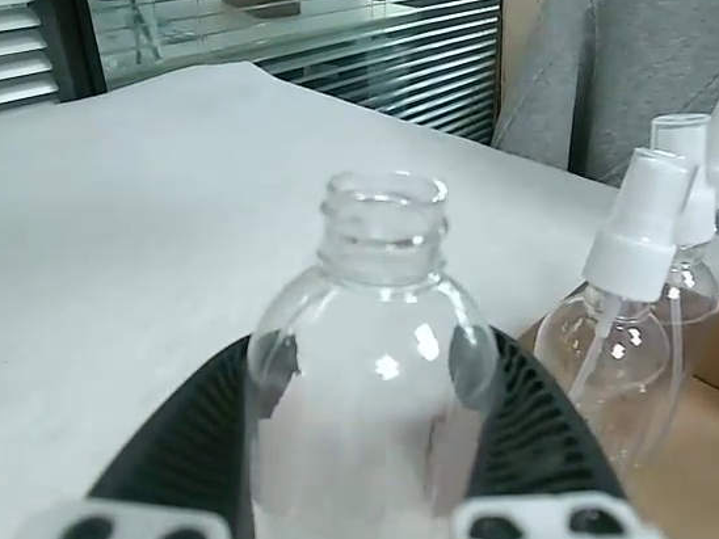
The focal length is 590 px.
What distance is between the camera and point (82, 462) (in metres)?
0.263

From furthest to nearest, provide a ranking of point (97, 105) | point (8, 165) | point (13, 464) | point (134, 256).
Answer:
point (97, 105)
point (8, 165)
point (134, 256)
point (13, 464)

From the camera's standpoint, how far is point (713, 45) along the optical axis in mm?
388

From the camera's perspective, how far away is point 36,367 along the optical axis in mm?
313

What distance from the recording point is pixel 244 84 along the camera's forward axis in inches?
29.18

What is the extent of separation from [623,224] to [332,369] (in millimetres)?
110

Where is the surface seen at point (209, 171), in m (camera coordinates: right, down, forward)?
(-0.131, -0.086, 0.520)

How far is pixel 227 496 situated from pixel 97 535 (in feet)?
0.060

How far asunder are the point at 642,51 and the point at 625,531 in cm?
43.5

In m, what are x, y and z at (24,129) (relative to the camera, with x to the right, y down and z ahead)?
(-0.328, -0.138, 0.588)

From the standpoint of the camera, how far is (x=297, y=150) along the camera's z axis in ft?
1.845

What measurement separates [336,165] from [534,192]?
175 mm

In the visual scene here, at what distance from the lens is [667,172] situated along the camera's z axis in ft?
0.531

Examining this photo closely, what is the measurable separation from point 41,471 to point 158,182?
0.944 ft

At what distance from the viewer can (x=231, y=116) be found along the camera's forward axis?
0.640 metres

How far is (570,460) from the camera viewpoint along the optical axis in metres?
0.088

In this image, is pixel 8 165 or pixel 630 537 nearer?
pixel 630 537

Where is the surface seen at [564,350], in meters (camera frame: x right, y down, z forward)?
(0.069, 0.027, 0.196)

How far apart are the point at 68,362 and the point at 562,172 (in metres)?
0.415

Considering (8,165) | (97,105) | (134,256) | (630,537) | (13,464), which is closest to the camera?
(630,537)

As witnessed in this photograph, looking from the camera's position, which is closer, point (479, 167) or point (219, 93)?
point (479, 167)

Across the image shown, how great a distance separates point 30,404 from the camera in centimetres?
29.1
